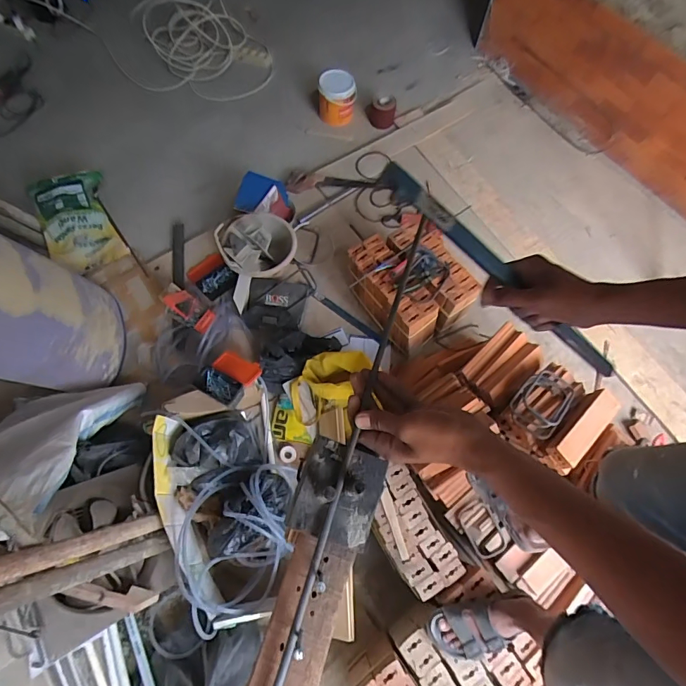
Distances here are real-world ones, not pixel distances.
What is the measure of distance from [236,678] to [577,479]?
0.961 m

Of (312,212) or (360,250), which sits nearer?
(360,250)

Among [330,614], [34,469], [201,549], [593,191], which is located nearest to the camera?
[330,614]

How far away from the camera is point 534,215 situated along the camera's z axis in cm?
172.1

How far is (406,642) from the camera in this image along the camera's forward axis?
0.996 m

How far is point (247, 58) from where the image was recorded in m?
1.876

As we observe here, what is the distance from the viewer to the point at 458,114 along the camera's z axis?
6.290 feet

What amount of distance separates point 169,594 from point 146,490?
0.293 meters

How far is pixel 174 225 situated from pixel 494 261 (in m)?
1.468

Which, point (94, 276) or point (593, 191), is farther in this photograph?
point (593, 191)

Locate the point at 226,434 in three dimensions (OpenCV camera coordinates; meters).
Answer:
(-0.334, 0.261, 1.217)

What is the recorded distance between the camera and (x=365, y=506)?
16.67 inches

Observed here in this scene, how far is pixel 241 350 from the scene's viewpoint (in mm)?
1533

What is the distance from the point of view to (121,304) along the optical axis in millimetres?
1495

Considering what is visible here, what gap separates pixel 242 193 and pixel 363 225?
19.42 inches

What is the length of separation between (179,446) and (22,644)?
0.527 m

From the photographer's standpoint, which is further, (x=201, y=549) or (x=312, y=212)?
(x=312, y=212)

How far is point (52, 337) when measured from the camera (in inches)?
44.83

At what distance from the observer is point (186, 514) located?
1.135 metres

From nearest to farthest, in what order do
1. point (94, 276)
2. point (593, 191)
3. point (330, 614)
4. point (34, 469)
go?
point (330, 614) < point (34, 469) < point (94, 276) < point (593, 191)

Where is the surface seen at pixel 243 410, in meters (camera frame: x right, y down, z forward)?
(-0.323, 0.218, 1.379)

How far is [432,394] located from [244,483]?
57.7 cm

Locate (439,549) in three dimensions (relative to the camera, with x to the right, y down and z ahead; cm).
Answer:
(24.4, 52.0, 106.9)
